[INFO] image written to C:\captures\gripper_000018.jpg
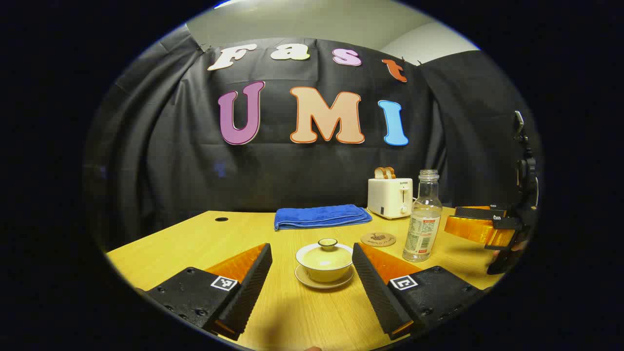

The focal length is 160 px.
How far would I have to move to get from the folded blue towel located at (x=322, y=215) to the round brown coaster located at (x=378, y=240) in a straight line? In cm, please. 26.1 centimeters
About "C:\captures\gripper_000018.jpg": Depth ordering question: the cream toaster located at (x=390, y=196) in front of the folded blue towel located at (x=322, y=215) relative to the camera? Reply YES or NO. YES
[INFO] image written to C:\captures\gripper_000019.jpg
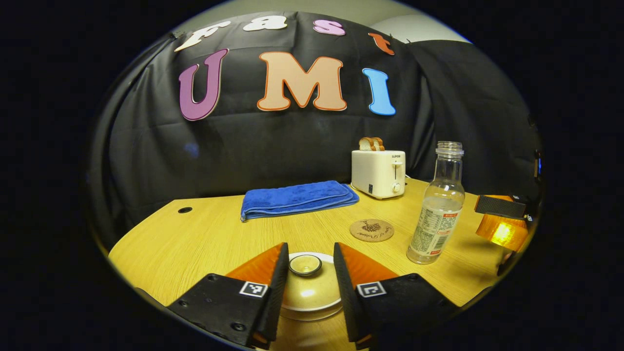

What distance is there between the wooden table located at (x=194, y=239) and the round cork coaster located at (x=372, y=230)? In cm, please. 36.6 centimeters
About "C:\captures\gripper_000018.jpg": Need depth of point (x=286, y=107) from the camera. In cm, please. 64.9 centimeters
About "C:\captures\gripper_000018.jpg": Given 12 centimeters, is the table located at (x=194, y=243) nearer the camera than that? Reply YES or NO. NO
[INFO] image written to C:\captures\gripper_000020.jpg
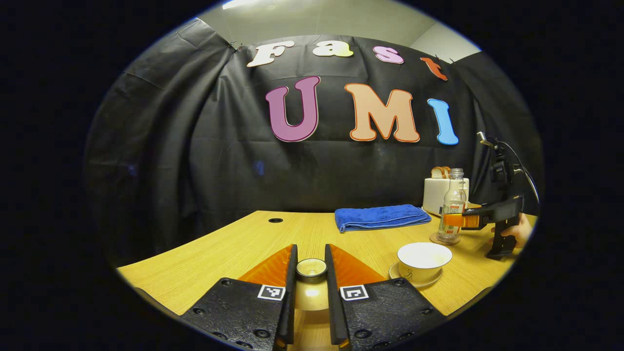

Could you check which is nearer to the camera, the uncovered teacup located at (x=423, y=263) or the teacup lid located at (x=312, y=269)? The teacup lid
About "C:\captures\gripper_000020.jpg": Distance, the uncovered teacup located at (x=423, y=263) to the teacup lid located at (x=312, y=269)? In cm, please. 15.1 centimeters
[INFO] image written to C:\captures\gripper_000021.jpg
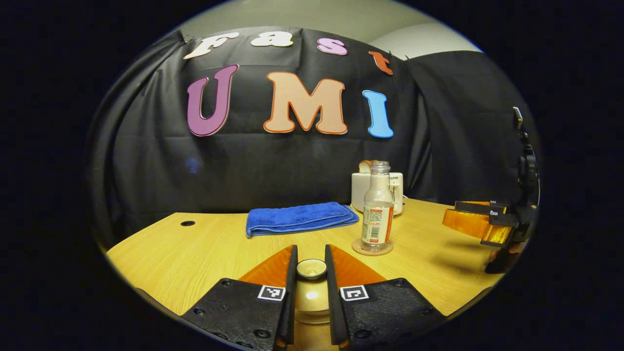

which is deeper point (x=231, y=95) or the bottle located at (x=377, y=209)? Point (x=231, y=95)
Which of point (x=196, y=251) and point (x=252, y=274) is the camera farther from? Point (x=196, y=251)
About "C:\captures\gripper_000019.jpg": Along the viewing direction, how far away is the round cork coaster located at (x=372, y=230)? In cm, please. 26.6 centimeters
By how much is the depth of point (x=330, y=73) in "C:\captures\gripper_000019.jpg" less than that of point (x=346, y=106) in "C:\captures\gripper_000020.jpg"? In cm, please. 11.1 centimeters
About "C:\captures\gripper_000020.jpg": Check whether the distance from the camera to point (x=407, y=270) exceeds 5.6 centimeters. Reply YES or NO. YES
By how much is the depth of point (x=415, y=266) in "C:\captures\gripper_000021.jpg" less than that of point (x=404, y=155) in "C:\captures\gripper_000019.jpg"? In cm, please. 22.0 centimeters
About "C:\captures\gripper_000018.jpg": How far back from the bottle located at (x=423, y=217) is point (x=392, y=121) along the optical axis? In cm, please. 48.7 centimeters
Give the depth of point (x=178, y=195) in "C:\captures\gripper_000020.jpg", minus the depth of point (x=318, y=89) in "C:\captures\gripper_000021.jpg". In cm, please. -14.7 centimeters
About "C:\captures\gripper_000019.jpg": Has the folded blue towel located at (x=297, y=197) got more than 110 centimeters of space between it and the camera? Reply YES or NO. NO
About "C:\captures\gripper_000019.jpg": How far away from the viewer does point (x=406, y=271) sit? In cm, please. 14.4 centimeters
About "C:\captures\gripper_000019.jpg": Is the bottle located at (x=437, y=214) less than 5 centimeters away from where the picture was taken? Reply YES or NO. NO
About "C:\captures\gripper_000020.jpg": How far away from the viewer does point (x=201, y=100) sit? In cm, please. 48.8 centimeters
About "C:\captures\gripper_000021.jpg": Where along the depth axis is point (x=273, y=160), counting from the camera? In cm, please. 57.1 centimeters
